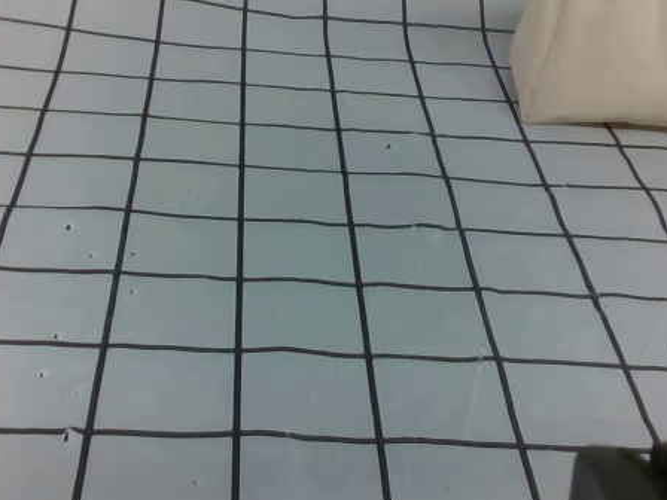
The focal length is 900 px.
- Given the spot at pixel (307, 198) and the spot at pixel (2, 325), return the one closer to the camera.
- the spot at pixel (2, 325)
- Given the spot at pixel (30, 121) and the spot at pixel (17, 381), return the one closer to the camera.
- the spot at pixel (17, 381)
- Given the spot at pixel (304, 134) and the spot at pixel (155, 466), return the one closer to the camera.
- the spot at pixel (155, 466)
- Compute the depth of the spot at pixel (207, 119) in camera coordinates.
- 0.503 meters
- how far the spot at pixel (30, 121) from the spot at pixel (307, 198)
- 0.157 meters
